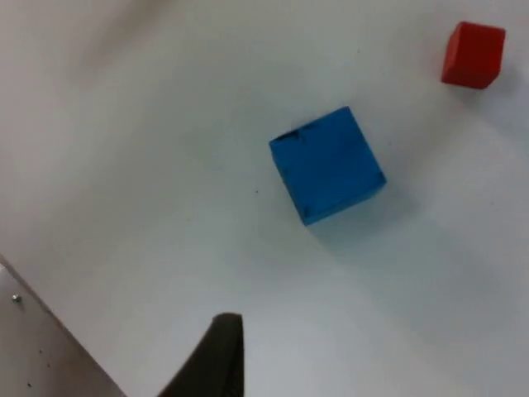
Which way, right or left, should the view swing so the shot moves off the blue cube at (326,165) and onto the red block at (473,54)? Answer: right
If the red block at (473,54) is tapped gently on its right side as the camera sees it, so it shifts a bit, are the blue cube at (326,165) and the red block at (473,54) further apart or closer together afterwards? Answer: closer together
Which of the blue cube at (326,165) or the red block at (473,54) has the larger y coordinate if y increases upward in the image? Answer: the red block
